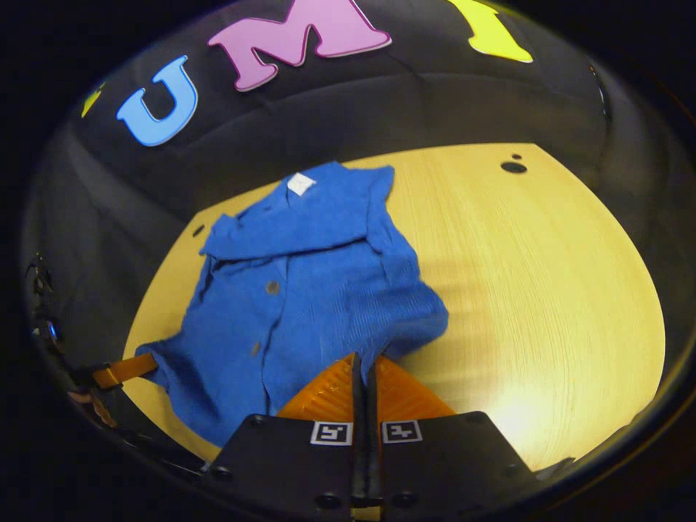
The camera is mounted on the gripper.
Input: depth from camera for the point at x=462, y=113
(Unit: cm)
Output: The point at x=462, y=113 lies at roughly 37.6 cm from the camera.
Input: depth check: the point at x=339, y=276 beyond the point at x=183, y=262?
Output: No.
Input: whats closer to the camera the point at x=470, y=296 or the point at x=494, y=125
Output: The point at x=470, y=296 and the point at x=494, y=125 differ in depth, and the closer of them is the point at x=470, y=296.
